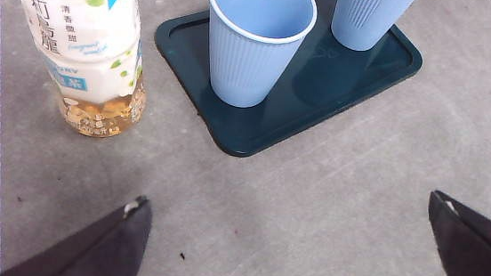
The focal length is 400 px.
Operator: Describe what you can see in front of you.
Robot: Two light blue ridged cups stand on a dark tray on a grey surface, with a labelled clear container of brownish contents to the left and two dark gripper fingers at the lower edges.
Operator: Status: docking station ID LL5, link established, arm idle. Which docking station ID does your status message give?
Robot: LL5
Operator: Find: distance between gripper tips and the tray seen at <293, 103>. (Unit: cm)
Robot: 28 centimeters.
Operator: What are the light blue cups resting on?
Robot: The light blue cups are on a dark tray.
